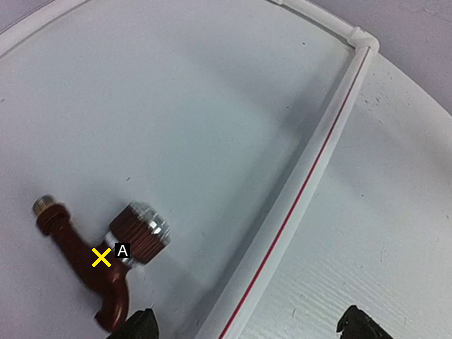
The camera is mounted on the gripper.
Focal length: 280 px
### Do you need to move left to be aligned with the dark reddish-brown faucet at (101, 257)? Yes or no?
yes

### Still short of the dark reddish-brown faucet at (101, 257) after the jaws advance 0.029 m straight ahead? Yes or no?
yes

